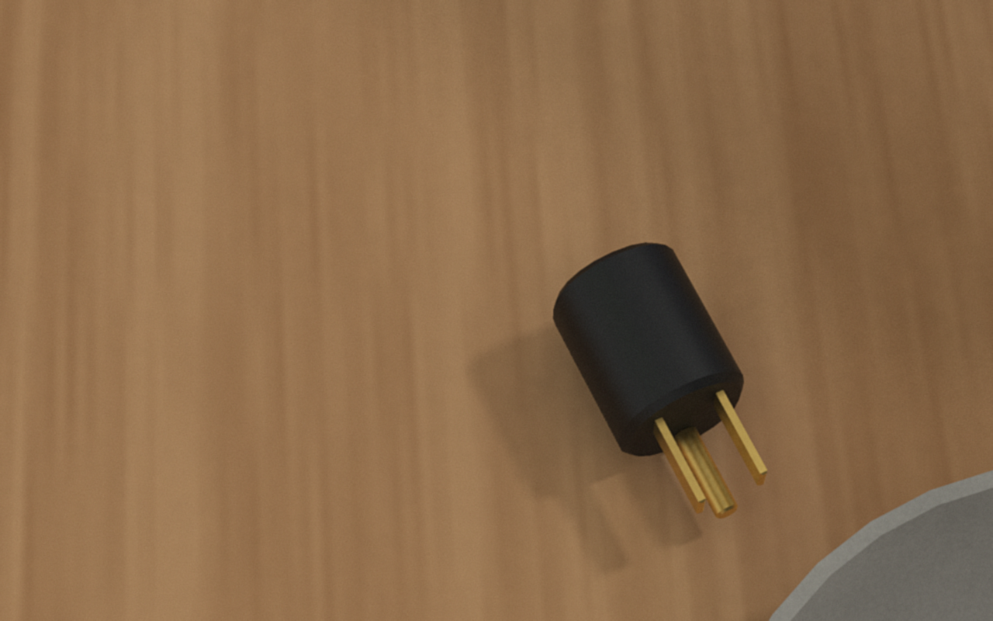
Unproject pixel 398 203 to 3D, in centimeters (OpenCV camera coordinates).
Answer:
(-2.0, -2.2, 48.1)

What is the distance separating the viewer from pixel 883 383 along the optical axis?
1.519 ft

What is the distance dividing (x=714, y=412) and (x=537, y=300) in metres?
0.05

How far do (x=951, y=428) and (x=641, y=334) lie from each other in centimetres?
6.9

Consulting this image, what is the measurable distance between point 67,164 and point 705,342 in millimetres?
141

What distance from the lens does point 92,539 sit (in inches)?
17.79

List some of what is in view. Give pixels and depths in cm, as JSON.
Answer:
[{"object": "plug", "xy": [656, 366], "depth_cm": 43.4}]

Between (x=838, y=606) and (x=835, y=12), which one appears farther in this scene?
(x=835, y=12)

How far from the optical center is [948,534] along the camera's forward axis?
16.38 inches

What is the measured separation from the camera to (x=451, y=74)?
1.618 feet

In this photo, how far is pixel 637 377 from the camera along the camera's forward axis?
0.43 m

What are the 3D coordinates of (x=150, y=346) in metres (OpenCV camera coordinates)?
(-0.069, 0.007, 0.468)

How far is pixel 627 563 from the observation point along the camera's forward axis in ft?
1.47

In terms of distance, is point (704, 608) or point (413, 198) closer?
point (704, 608)

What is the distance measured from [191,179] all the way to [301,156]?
0.02 m

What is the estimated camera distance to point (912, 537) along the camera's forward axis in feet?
1.35

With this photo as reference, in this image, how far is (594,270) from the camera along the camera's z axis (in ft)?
1.45

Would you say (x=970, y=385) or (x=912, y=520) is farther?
(x=970, y=385)
